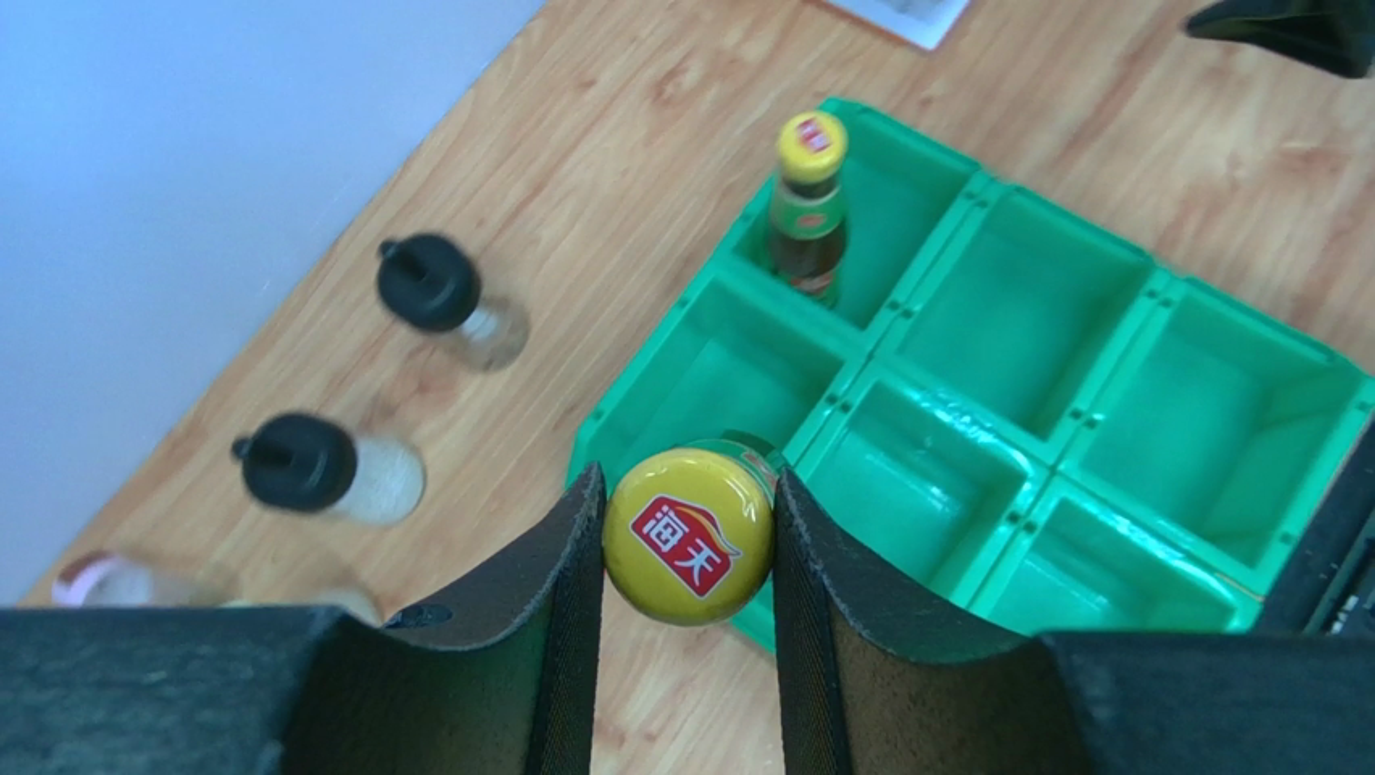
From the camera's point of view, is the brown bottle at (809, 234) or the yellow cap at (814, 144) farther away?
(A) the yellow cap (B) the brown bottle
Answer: B
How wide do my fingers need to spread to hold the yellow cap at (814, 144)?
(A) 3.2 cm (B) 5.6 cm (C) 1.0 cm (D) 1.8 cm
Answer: A
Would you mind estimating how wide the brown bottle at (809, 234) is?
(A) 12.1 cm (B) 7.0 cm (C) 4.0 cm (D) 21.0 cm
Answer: C
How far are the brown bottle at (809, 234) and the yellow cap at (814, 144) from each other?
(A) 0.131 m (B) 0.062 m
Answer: B
